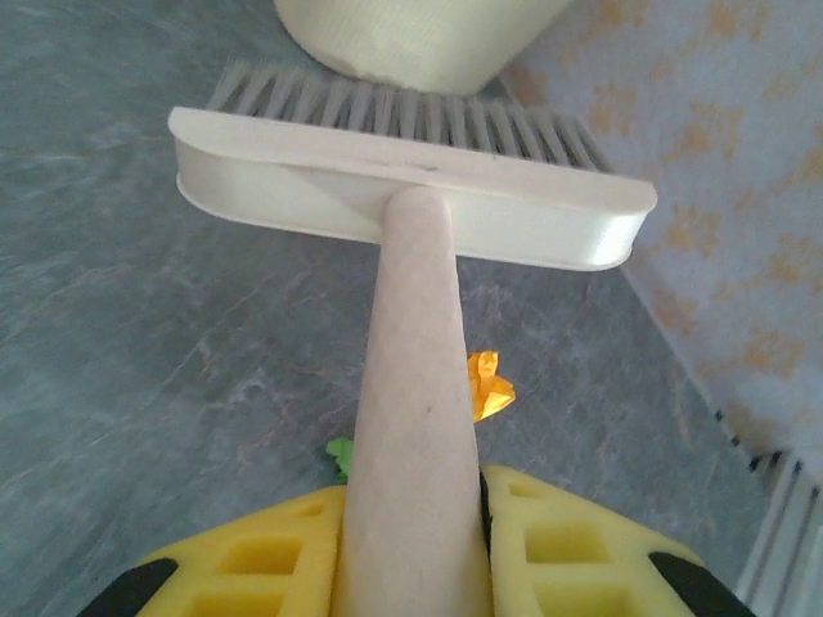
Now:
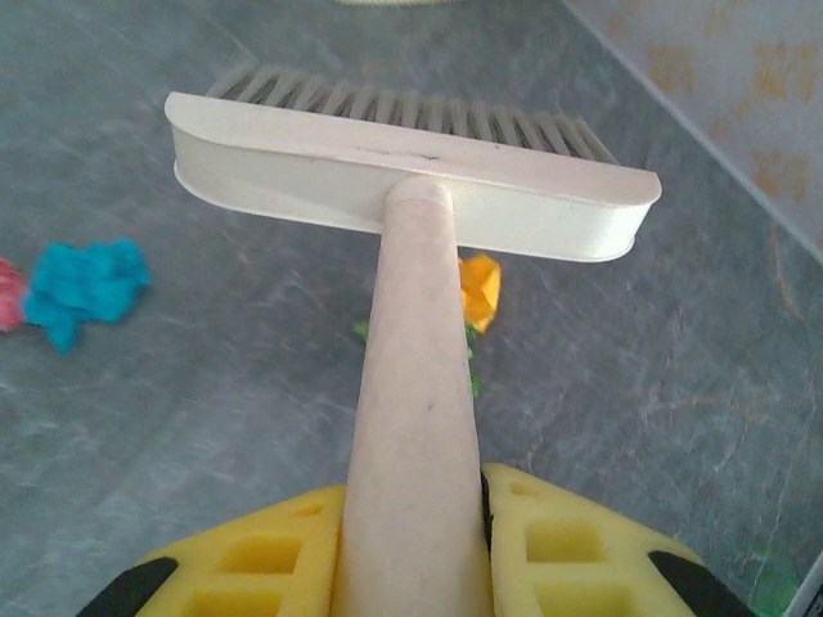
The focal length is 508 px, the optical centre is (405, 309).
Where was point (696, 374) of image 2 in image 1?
[617, 502]
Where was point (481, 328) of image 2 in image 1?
hidden
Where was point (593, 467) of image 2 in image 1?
hidden
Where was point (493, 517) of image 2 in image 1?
on the gripper
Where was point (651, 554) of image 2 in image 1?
on the gripper
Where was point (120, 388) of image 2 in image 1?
[23, 510]
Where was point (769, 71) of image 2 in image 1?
[681, 227]
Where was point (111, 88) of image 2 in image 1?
[58, 109]
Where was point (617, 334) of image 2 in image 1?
[558, 460]
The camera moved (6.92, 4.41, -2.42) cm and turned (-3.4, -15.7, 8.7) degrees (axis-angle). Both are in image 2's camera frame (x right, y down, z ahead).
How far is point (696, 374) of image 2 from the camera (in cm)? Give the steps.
Match in image 1: (617, 502)
Lens distortion: small
Corrected for the turn = (617, 502) rotated by (3.4, 15.7, -8.7) degrees = (831, 449)
Disparity in x = 831 - 696 = 135 px
Pixels from centre = 831 - 405 = 426 px
Depth = (focal length × move right - pixels from centre × move ahead) / disparity = (508 × 6.92 - 426 × (-2.42)) / 135 = (3515.36 - (-1030.92)) / 135 = 4546.28 / 135 = 33.7 cm
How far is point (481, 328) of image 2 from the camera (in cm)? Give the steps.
Match in image 1: hidden, so can't triangulate
Estimated depth ≈ 30.9 cm
